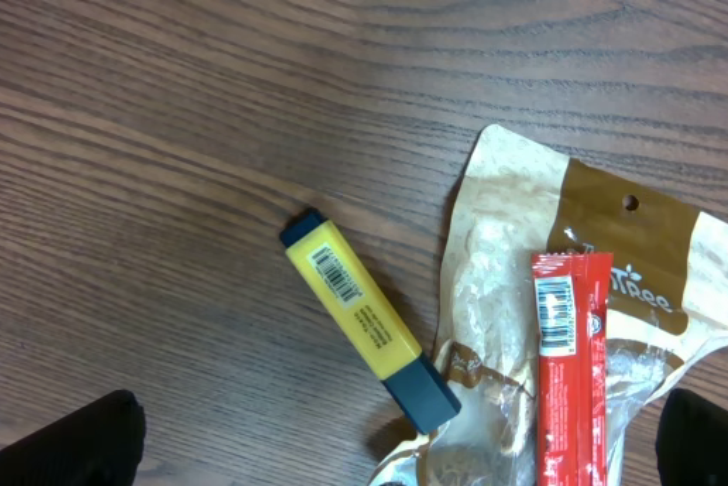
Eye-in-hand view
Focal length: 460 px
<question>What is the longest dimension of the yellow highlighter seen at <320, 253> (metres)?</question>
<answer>0.12 m</answer>
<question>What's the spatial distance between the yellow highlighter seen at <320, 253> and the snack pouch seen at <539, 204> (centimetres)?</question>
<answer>10 cm</answer>
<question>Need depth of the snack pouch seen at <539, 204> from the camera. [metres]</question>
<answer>0.21 m</answer>
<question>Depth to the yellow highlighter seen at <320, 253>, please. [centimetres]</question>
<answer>21 cm</answer>
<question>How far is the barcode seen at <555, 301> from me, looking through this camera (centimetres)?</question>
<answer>19 cm</answer>
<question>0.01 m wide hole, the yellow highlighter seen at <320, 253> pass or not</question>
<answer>No</answer>
